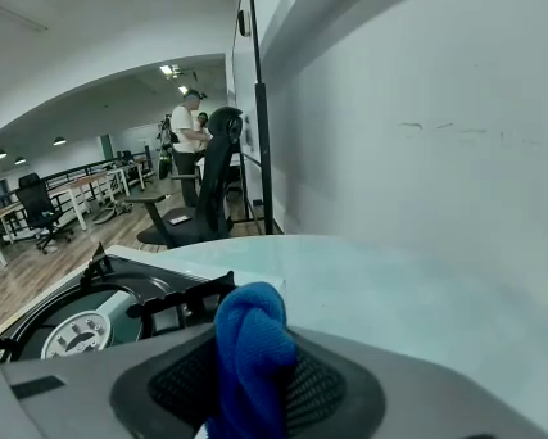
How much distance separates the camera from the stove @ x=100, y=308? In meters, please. approximately 0.124 meters
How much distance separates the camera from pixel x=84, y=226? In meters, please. approximately 2.323 meters
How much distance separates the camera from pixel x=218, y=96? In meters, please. approximately 4.126 meters
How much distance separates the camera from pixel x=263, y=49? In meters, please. approximately 1.507 meters
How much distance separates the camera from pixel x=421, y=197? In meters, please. approximately 0.436 meters
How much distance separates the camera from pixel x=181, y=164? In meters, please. approximately 2.201 meters
